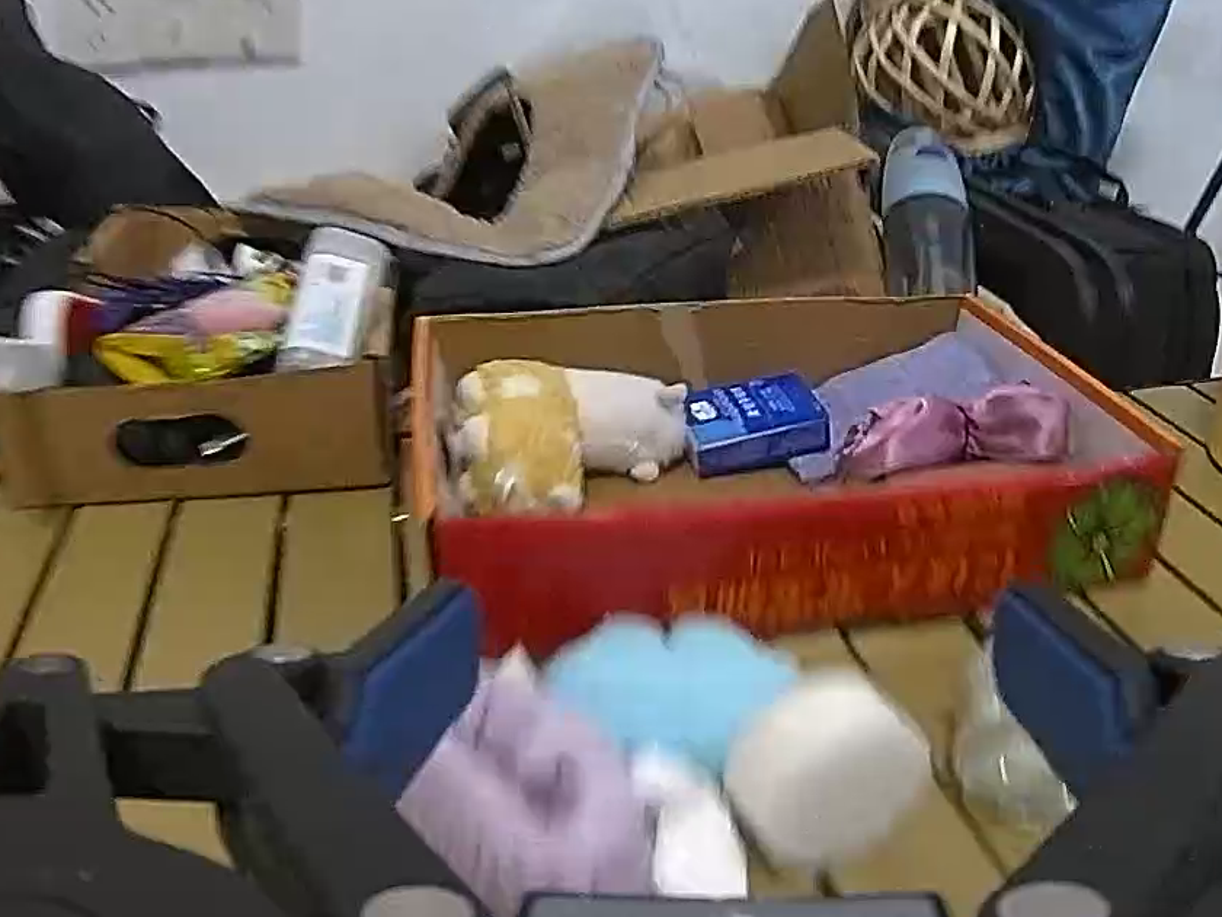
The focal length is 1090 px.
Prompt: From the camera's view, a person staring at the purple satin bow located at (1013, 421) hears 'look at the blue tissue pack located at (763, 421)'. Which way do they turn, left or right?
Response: left

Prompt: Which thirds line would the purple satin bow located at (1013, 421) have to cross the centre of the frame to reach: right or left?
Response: left

